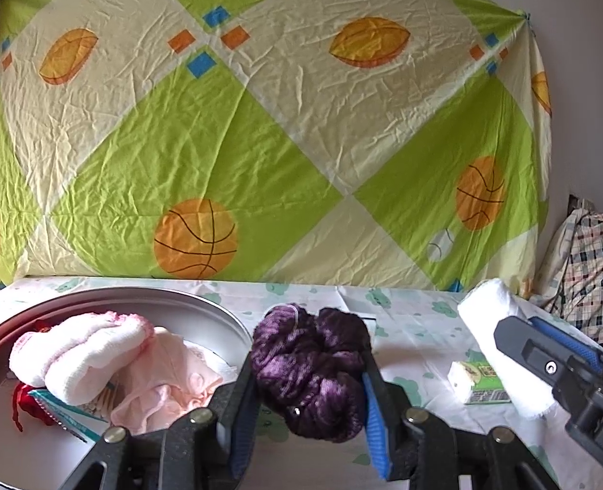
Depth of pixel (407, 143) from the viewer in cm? 46.7
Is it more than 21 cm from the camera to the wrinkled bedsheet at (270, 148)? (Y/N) Y
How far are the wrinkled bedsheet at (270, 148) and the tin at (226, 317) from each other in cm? 28.5
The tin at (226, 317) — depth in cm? 25.2
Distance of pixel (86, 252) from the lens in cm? 43.6
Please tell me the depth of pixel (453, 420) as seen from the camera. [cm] 20.3
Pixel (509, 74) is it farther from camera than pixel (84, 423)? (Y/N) Y
